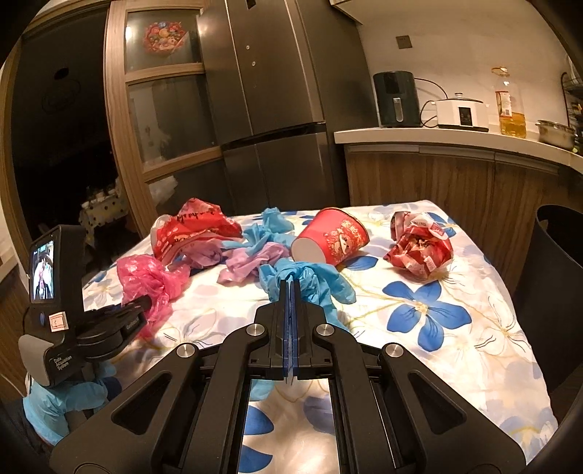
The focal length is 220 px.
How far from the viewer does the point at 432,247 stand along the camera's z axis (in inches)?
8.61

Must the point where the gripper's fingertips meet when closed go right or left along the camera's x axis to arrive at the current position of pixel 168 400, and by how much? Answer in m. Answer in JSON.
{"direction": "left", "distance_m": 0.036}

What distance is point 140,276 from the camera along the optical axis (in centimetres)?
22.1

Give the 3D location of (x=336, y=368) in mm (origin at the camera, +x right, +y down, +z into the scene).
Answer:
(16, 46, 63)

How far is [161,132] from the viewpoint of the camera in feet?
3.412

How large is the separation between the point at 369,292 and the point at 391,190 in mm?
705

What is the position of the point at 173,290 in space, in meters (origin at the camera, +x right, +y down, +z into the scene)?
(-0.150, 0.076, 0.254)

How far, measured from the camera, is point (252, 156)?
106.7 cm

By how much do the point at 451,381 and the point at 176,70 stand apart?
1.578m

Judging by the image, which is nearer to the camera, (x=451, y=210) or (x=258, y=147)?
(x=451, y=210)

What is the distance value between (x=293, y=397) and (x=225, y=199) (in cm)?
141.1

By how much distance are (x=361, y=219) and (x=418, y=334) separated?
11.34 inches

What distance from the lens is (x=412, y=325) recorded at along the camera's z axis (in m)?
0.169

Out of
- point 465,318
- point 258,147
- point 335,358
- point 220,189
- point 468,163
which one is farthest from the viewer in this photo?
point 220,189

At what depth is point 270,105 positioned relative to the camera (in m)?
0.836

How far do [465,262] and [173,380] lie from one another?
323mm

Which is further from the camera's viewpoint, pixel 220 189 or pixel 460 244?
pixel 220 189

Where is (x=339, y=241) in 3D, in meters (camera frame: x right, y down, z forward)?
(0.059, 0.011, 0.251)

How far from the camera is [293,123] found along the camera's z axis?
81.2 centimetres

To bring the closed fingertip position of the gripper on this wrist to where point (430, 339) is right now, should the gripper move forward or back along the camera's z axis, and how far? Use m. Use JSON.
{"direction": "forward", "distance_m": 0.019}

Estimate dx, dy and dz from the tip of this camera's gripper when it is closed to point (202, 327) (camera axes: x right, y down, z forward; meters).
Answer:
(-0.095, 0.068, 0.084)

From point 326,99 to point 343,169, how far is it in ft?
1.031

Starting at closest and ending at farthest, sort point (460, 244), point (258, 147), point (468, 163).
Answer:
point (460, 244) < point (468, 163) < point (258, 147)

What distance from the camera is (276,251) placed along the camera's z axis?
27.3 cm

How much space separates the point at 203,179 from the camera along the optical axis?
130.3 centimetres

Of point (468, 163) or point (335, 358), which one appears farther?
point (468, 163)

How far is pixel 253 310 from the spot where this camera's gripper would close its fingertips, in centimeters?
11.6
